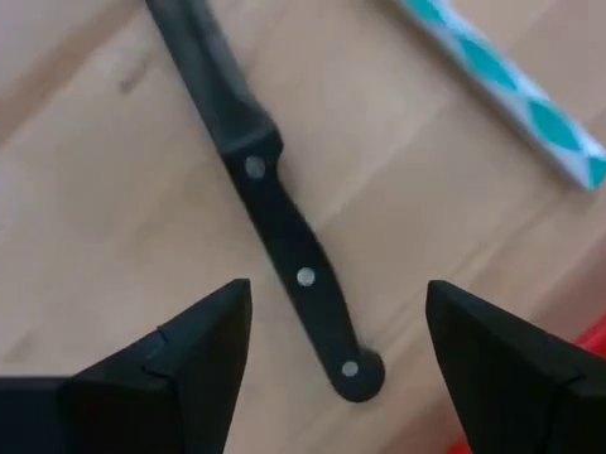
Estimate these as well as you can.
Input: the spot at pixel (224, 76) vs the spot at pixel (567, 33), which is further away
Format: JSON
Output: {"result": "spot at pixel (567, 33)"}
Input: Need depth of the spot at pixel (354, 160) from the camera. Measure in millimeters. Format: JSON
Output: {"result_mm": 145}
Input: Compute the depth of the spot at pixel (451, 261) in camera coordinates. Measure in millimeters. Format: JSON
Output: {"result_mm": 162}
